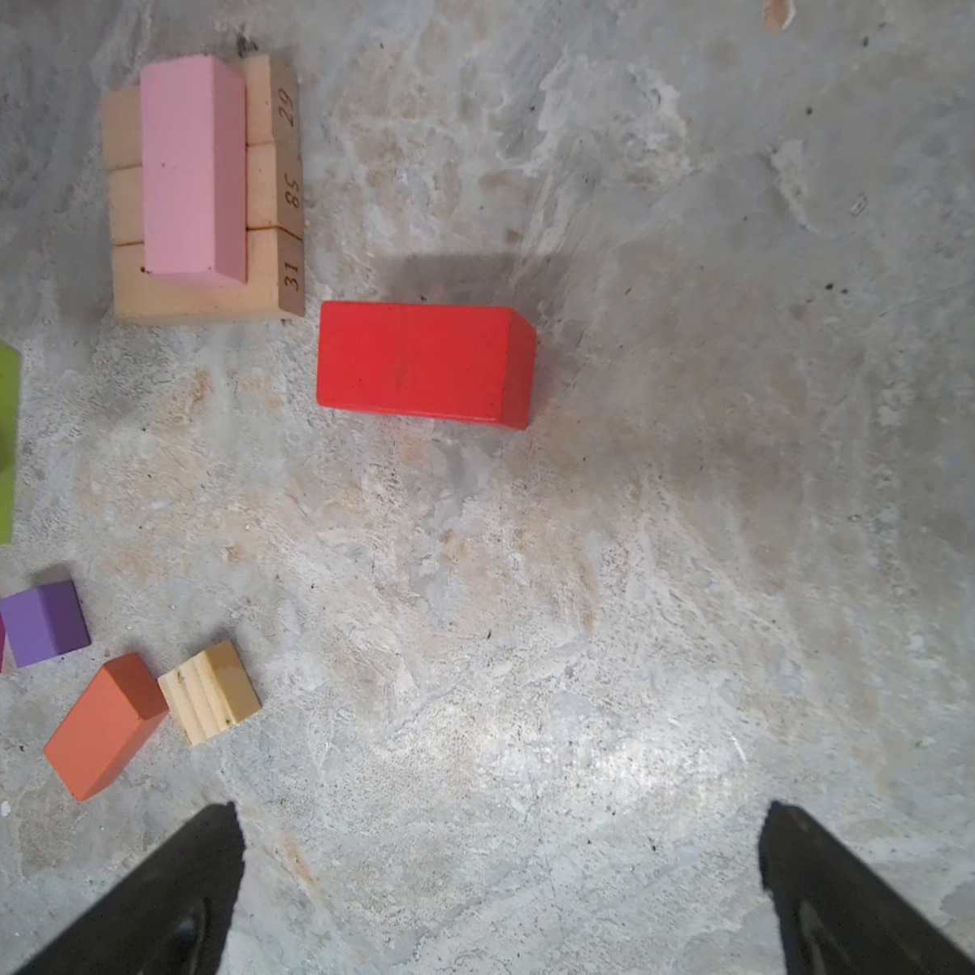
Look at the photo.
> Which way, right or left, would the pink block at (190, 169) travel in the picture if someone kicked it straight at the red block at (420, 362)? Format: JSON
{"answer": "right"}
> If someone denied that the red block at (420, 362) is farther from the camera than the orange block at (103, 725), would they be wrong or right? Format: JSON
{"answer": "right"}
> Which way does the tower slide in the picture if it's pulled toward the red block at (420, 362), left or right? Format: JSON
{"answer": "right"}
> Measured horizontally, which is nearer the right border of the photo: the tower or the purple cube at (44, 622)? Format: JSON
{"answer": "the tower"}
